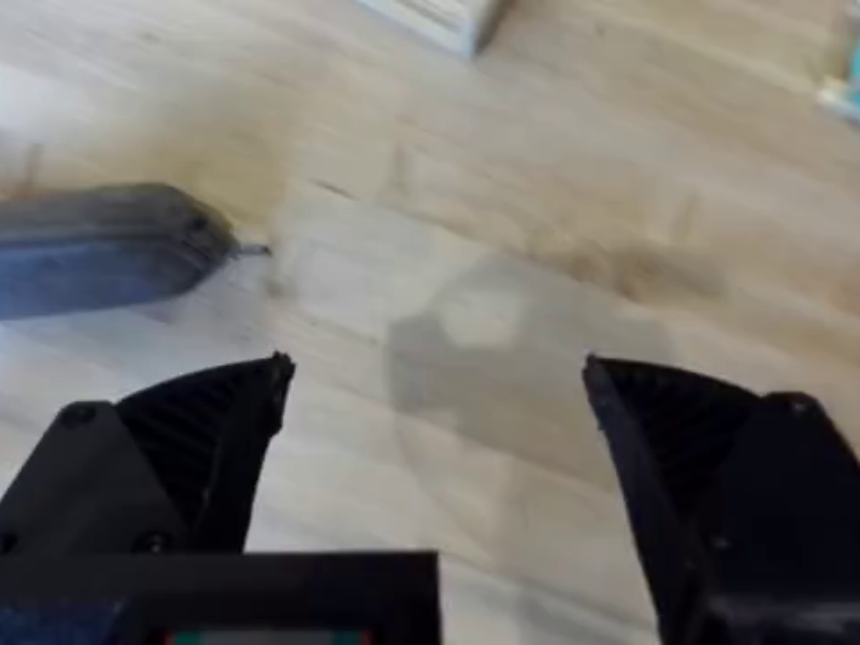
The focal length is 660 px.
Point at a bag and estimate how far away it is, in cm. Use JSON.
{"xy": [38, 255], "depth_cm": 38.5}
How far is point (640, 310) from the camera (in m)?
0.471
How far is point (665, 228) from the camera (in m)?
0.468
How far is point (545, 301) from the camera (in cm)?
47.2
